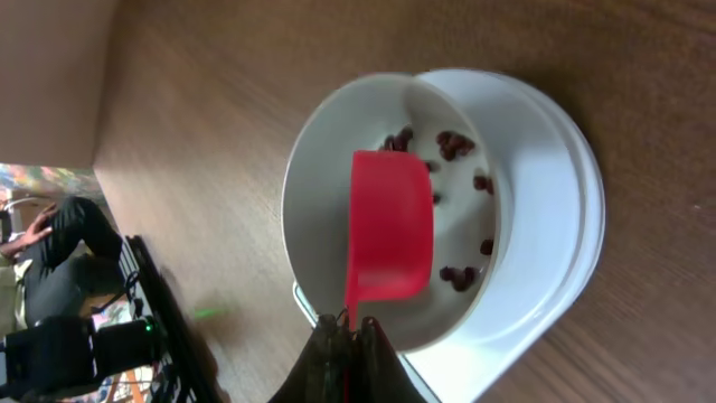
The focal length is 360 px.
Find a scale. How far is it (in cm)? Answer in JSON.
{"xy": [543, 162], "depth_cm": 15.3}
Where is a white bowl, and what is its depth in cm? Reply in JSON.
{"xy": [386, 101], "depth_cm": 16.7}
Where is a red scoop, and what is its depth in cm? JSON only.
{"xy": [392, 194], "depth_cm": 11.3}
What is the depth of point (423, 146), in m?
0.19
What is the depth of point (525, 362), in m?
0.20
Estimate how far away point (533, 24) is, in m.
0.19
